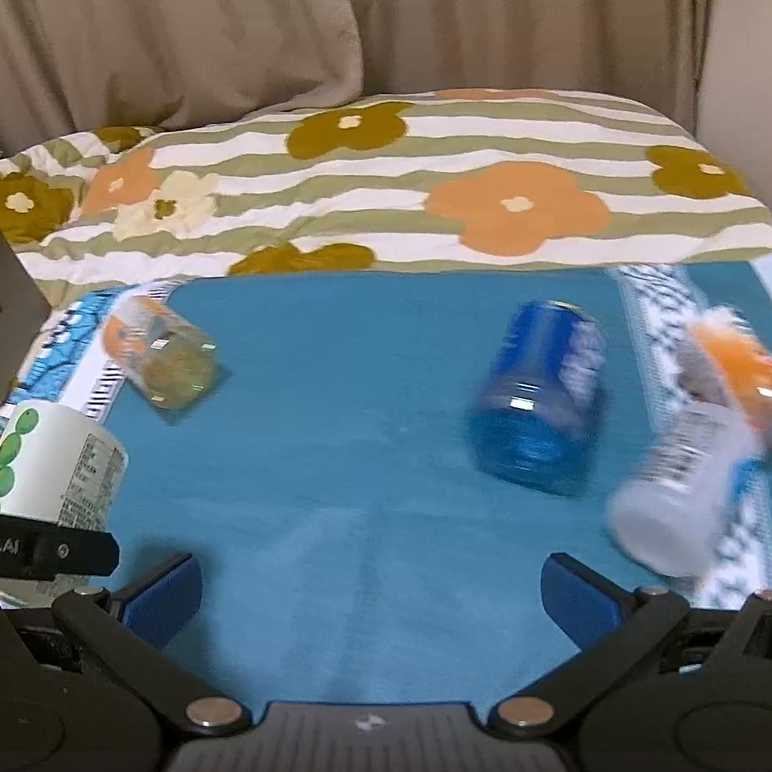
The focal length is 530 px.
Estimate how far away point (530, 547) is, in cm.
27.0
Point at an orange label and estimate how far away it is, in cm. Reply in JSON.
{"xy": [165, 357], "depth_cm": 33.5}
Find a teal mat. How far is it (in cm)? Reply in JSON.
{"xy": [360, 492], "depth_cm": 30.7}
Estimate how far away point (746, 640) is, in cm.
6.3
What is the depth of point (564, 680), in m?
0.063
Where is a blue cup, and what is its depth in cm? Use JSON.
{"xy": [544, 407], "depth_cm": 25.0}
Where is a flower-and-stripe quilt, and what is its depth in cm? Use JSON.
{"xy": [431, 173], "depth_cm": 85.8}
